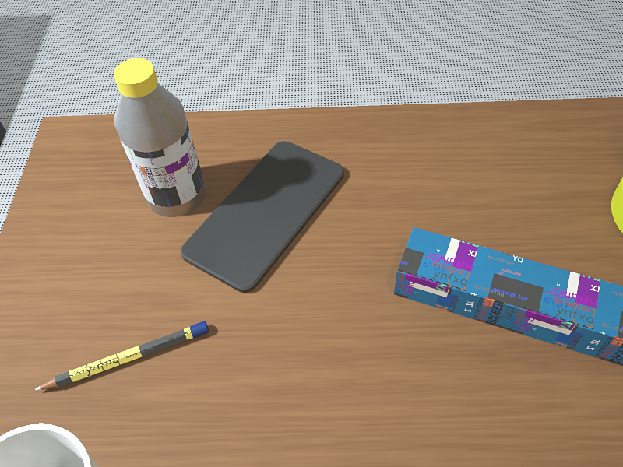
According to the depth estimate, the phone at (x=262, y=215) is 0.54 m from the camera.
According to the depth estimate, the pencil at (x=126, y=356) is 0.47 m from the camera.
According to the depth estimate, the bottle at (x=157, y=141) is 0.48 m from the camera.
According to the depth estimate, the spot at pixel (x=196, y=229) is 0.55 m from the camera.
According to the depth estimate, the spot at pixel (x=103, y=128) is 0.63 m from the camera.
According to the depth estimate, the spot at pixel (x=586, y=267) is 0.51 m from the camera.
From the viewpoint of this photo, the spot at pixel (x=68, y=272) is 0.52 m away.
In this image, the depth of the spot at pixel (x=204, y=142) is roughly 0.61 m.
